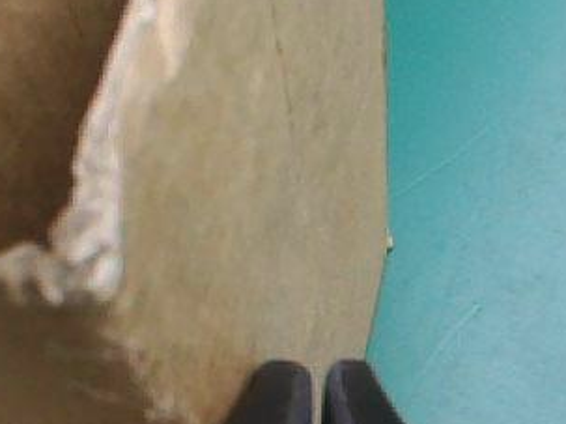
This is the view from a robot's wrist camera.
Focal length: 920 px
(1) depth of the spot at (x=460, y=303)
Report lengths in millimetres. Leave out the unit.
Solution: 251
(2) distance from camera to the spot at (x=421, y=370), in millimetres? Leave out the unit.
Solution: 244
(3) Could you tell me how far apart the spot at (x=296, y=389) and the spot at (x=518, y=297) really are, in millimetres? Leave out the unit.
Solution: 155
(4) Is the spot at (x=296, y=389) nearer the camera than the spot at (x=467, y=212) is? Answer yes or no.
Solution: Yes.
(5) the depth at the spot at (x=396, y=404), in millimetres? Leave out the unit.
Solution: 241
